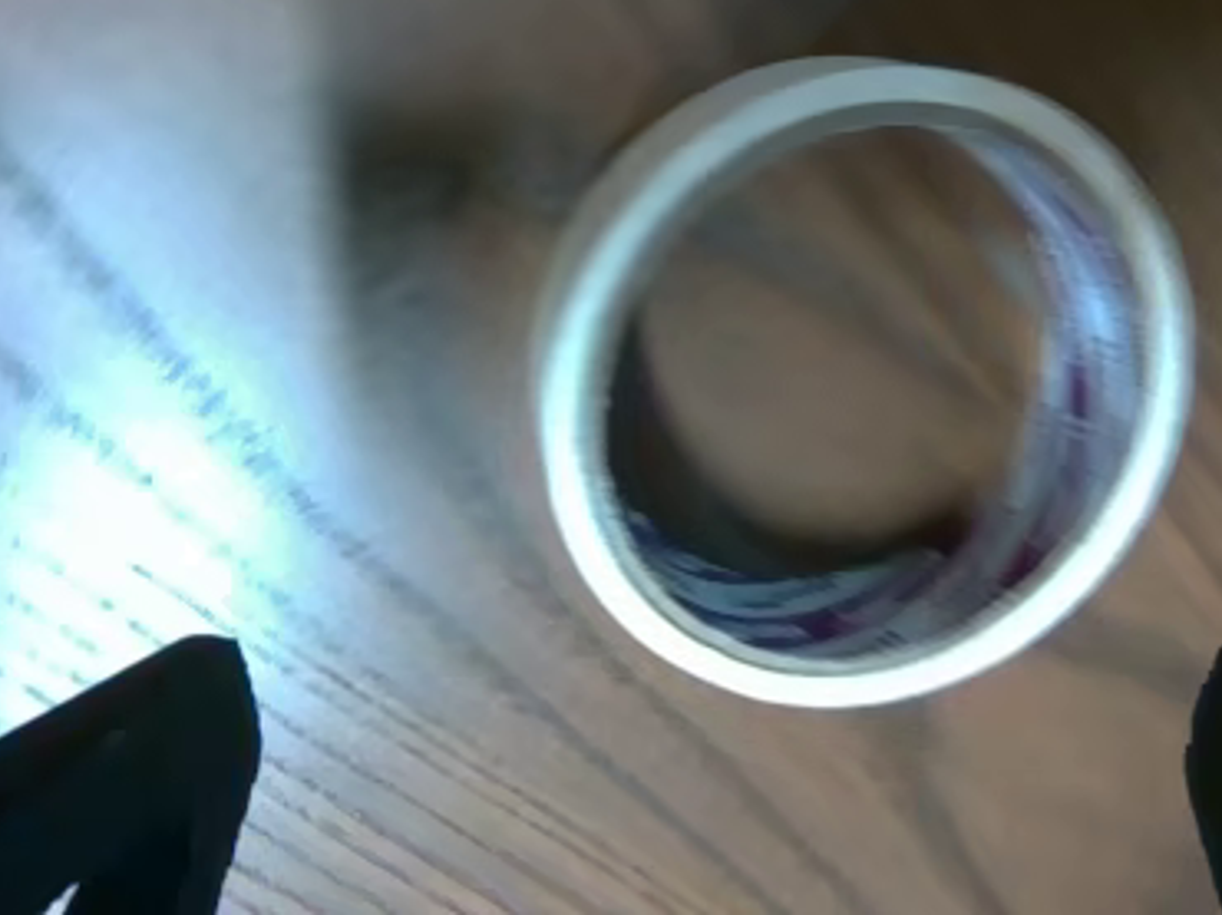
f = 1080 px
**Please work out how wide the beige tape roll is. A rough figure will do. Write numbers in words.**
four inches

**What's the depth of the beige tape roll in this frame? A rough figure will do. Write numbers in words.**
six inches

